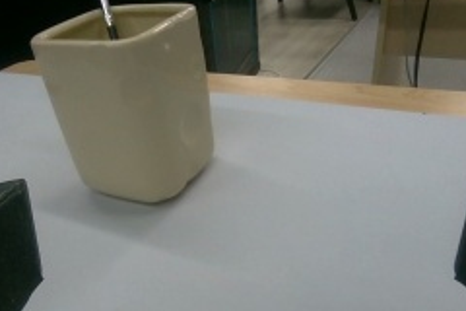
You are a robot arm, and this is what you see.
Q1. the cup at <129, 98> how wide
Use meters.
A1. Around 0.096m across.

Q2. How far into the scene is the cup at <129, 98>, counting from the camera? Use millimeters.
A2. Its depth is about 229mm.

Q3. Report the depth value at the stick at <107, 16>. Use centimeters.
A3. 27.9cm or so.

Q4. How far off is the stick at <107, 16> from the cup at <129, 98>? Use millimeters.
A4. Roughly 87mm in a straight line.

